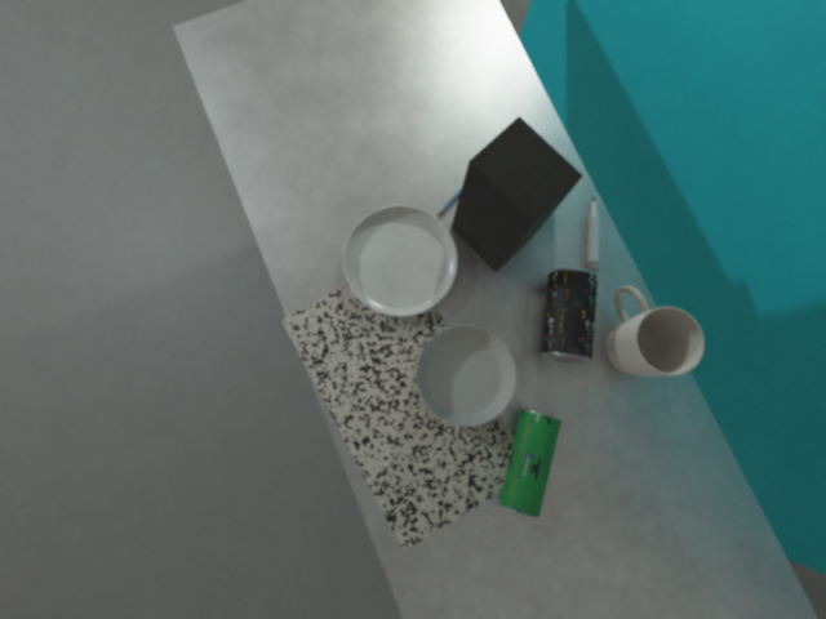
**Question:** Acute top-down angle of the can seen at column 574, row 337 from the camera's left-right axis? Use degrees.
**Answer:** 82

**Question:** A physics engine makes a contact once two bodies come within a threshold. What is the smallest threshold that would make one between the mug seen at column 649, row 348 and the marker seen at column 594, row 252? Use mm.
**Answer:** 48

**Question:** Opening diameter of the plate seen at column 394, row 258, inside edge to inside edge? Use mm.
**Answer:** 161

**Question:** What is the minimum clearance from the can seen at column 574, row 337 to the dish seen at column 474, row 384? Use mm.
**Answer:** 39

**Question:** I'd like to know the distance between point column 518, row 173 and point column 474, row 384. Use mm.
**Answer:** 301

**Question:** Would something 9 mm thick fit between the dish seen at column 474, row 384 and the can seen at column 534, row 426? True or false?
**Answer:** True

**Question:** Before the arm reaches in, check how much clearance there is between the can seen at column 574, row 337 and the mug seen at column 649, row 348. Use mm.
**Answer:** 25

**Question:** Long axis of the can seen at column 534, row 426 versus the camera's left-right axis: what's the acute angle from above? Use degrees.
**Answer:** 74

